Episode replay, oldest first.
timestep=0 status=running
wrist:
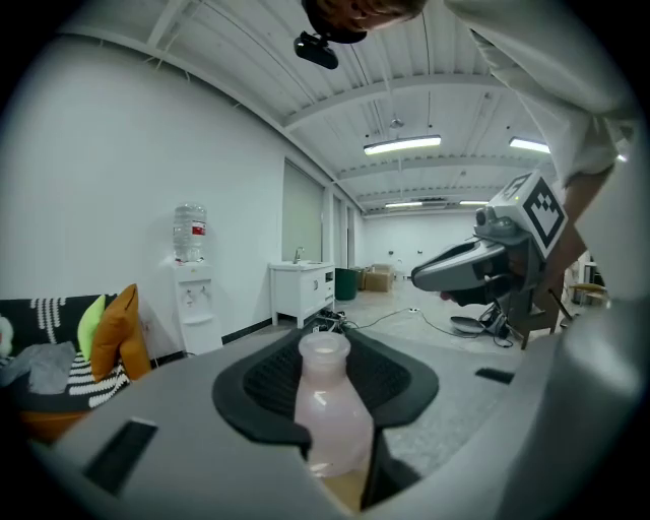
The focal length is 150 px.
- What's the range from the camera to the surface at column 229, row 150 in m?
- 1.14m
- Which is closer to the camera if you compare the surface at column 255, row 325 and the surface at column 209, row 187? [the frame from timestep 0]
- The surface at column 209, row 187
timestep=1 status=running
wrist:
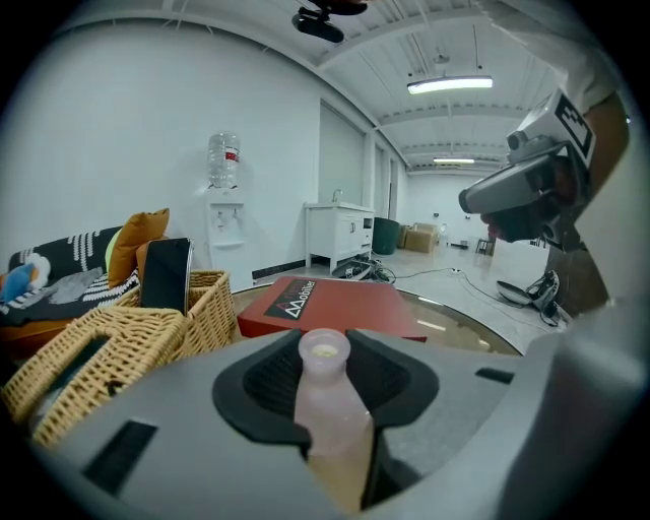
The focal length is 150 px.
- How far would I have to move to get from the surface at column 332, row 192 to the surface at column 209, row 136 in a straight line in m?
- 1.60m
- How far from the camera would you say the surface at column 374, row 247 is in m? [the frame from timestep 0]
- 4.74m
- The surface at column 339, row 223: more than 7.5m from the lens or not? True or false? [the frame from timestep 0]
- False
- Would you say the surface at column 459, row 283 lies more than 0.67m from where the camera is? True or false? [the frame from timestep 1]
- True
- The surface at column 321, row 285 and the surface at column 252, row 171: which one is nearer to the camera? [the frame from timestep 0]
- The surface at column 252, row 171
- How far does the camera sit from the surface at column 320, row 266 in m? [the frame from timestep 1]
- 1.80m
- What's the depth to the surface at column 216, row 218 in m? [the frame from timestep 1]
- 0.85m
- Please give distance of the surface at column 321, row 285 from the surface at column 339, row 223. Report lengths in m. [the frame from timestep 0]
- 2.29m
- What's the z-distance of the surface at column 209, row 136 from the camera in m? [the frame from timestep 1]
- 0.79m
